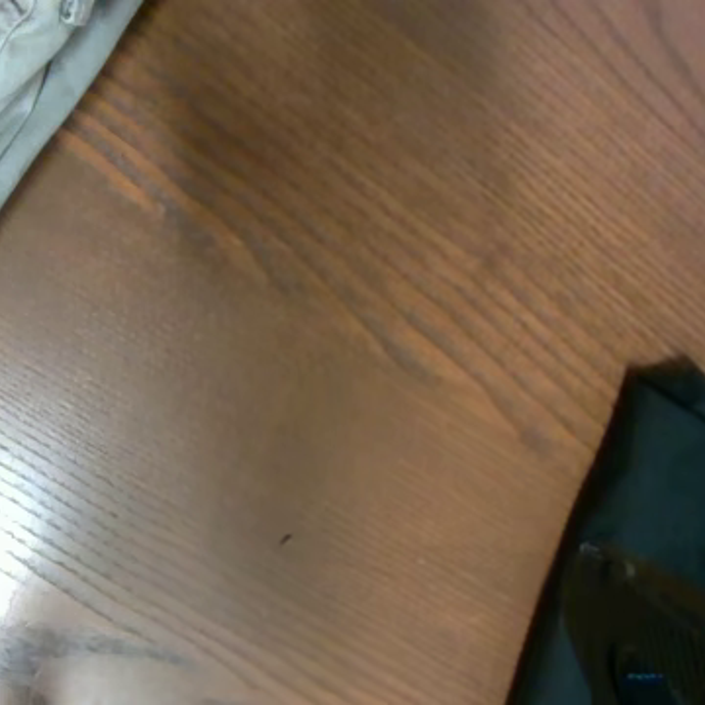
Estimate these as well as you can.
How far forward is the black fabric near column 696, row 500, measured from the fingertips along where the gripper points?
A. 130 mm
B. 224 mm
C. 75 mm
D. 44 mm

B

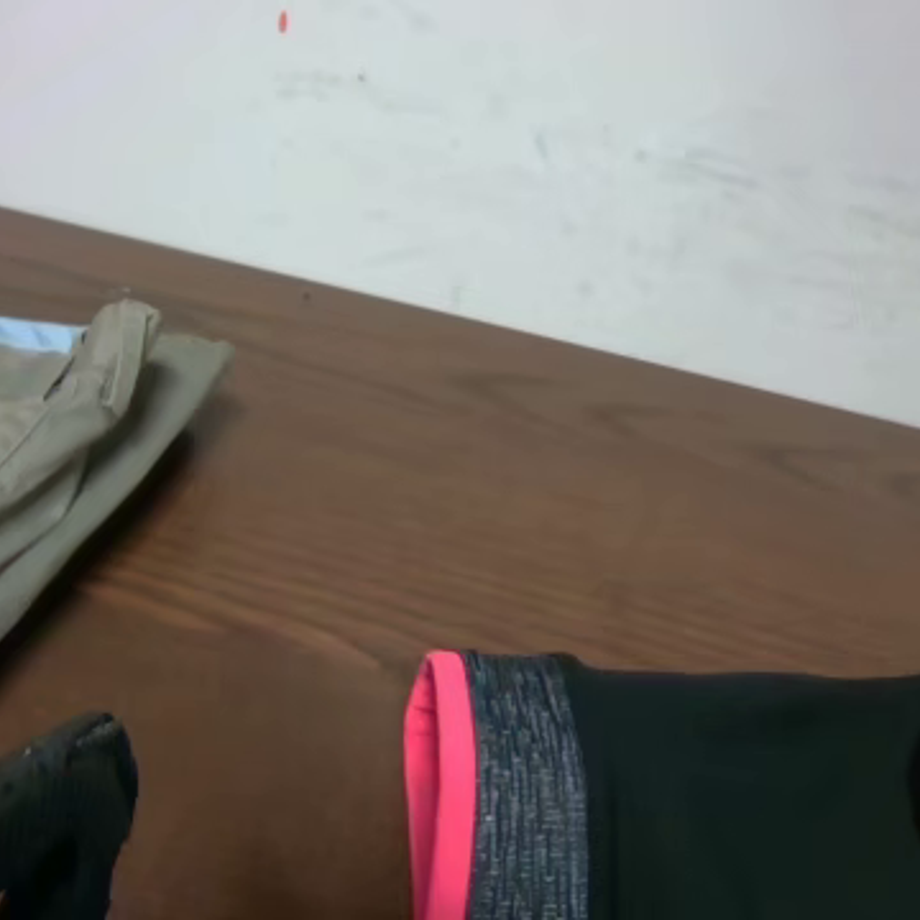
How far forward is the grey waistband near column 507, row 711, measured from the fingertips along where the gripper points?
A. 78 mm
B. 125 mm

B

